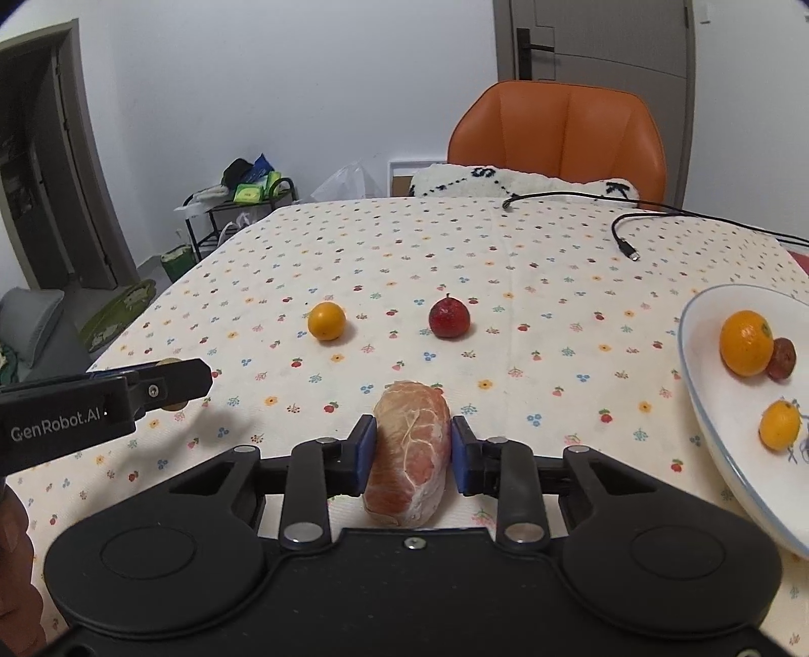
| the white plate/the small orange at pixel (327, 318) farther from lens | The small orange |
| the red fruit at pixel (450, 320) grip opening | 2.5 cm |
| the small orange at pixel (327, 318) width (real) | 2.4 cm |
